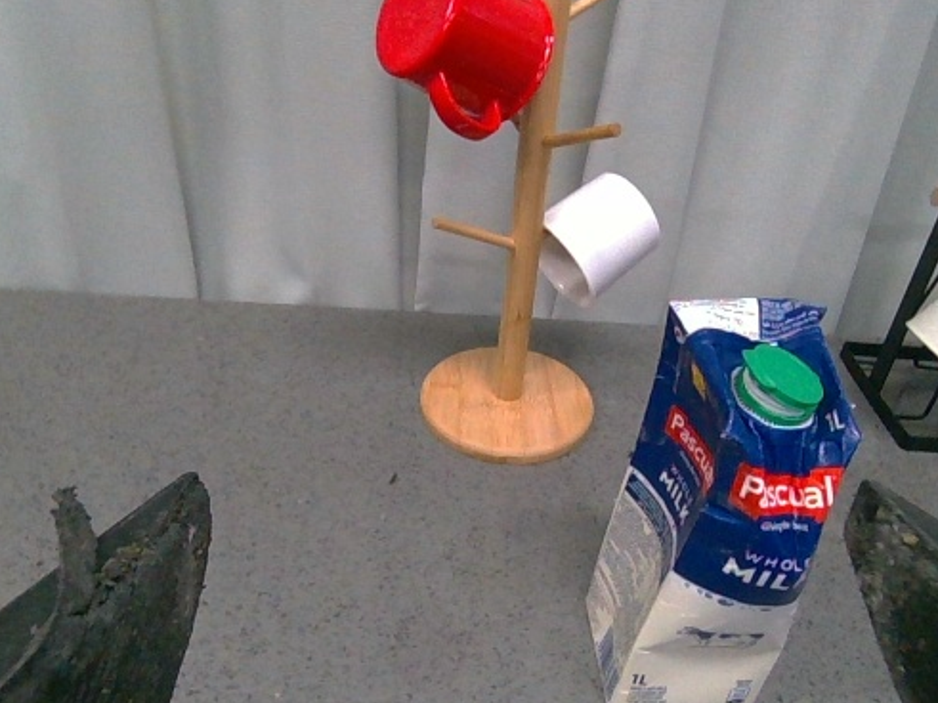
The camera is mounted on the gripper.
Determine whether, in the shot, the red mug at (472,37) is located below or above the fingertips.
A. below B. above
B.

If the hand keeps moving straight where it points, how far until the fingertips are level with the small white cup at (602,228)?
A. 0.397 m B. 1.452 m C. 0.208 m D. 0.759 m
A.

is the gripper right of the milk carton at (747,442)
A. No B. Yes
A.

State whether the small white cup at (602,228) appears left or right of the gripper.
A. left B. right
B.

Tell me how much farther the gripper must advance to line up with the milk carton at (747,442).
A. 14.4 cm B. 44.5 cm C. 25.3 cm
A.

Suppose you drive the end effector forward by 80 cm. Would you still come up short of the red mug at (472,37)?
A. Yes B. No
B.

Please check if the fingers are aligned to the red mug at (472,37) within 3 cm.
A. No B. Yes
B.

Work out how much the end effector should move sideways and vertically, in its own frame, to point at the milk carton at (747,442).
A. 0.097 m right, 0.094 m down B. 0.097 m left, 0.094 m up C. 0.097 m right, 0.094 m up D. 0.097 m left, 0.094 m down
A.

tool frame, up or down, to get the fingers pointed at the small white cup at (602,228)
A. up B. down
B.

